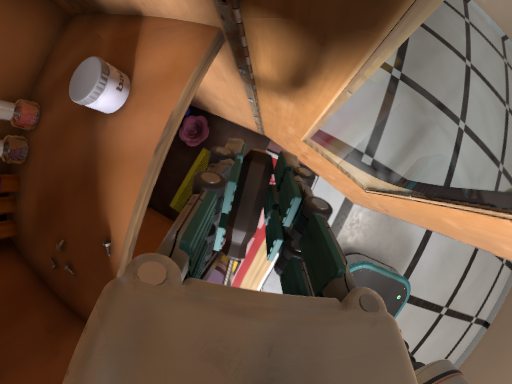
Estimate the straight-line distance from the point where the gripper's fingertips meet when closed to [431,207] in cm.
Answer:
16.3

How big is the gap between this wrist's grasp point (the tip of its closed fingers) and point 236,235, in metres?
0.041

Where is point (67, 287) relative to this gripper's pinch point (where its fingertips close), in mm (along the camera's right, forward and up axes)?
(-187, 1, -98)

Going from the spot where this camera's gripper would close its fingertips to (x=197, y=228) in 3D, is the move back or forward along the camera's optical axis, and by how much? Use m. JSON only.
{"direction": "back", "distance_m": 0.081}

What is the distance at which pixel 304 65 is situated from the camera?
0.394ft

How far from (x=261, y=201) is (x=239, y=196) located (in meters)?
0.017

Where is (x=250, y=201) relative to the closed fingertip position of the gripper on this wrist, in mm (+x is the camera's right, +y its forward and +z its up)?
(-3, 11, -10)

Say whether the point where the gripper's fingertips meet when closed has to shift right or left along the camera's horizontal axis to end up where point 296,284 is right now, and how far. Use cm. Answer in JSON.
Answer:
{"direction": "right", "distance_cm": 2.0}

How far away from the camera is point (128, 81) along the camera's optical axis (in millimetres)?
128

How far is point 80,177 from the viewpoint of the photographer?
13.9cm

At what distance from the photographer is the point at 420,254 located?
3.392ft

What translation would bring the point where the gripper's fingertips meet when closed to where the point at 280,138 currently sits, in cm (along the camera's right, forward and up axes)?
(4.7, 26.1, 9.8)

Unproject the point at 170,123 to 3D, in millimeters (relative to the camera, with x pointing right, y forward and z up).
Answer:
(-57, 135, 46)

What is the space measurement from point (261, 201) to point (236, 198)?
0.061 feet

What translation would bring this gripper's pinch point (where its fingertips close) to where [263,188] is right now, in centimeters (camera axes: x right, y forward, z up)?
(0.6, 1.4, 0.0)

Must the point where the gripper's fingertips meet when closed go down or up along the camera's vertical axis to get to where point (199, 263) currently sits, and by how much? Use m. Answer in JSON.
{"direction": "down", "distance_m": 0.034}

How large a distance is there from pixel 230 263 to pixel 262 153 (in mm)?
92

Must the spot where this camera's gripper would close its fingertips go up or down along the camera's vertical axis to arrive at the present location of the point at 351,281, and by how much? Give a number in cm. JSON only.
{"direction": "down", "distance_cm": 3.5}

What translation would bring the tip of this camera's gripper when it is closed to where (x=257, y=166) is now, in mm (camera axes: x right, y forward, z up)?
(2, 9, 15)

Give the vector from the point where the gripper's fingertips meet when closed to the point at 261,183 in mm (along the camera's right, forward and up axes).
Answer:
(5, 11, 3)
